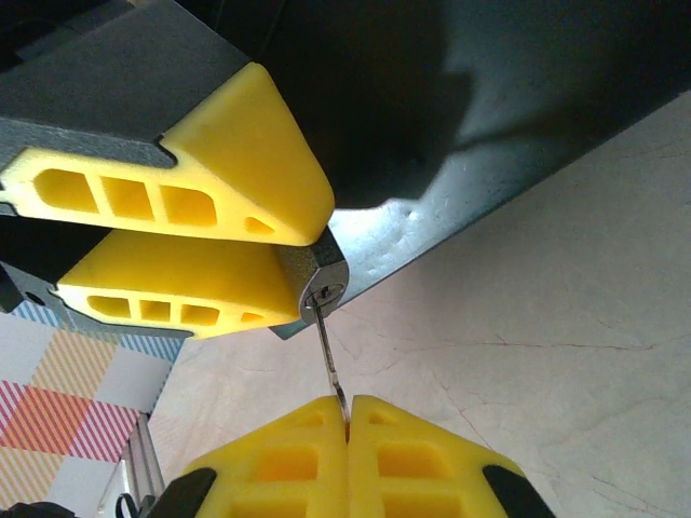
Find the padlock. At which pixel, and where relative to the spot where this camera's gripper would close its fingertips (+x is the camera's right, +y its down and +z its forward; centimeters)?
(324, 278), offset (-0.5, -3.1, 1.1)

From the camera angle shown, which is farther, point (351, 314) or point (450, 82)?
point (351, 314)

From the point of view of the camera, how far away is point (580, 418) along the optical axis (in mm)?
162

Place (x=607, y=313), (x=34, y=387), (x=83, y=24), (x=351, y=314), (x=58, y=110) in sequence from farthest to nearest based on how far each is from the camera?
(x=34, y=387)
(x=351, y=314)
(x=607, y=313)
(x=83, y=24)
(x=58, y=110)

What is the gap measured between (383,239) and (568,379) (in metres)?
0.102

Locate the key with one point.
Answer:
(330, 360)

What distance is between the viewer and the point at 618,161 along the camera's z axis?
192mm

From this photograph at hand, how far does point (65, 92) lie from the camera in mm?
77

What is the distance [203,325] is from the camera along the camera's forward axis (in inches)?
4.72

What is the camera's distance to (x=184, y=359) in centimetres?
60.3

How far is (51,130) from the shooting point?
72 mm

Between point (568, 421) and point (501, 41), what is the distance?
142mm

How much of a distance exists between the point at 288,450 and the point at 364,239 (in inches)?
3.33

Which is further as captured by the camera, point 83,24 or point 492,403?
point 492,403

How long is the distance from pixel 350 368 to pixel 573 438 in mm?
153

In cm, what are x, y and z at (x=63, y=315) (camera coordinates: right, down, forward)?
(-7.8, 1.6, 11.9)

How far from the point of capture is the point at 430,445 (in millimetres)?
69

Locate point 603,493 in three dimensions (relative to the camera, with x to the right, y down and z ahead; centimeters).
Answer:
(9.1, 8.1, 14.6)

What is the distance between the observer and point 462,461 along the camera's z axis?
0.063 m
